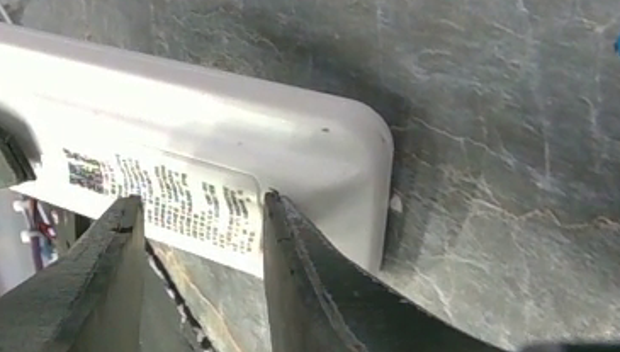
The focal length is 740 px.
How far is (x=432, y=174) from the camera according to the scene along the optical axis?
15.3 cm

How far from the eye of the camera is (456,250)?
0.15m

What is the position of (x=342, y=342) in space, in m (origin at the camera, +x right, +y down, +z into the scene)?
(0.003, 0.017, 0.078)

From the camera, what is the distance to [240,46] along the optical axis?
0.20 metres

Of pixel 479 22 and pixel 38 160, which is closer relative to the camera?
pixel 479 22

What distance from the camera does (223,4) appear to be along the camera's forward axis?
0.679 ft

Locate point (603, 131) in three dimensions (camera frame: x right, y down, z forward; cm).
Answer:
(4.4, -0.7, 11.8)

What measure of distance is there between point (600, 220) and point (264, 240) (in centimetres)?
6.1

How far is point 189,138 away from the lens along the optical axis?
15.9 cm

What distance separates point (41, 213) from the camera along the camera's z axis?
1.512 ft

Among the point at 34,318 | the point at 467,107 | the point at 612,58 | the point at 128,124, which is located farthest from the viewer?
the point at 128,124

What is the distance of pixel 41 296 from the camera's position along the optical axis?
0.294ft

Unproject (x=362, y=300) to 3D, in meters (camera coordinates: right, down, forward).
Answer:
(0.006, 0.015, 0.093)

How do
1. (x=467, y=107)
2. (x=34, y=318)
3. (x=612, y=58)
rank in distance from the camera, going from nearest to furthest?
1. (x=34, y=318)
2. (x=612, y=58)
3. (x=467, y=107)

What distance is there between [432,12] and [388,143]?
0.091ft

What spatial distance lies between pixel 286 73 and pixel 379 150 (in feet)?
0.16

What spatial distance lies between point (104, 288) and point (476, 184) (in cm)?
7.7

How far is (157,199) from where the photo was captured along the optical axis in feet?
0.56

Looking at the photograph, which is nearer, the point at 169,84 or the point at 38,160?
the point at 169,84

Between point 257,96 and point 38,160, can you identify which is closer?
point 257,96

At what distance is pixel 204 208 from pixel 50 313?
0.08m

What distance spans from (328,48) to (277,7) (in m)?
0.02

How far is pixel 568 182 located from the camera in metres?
0.13
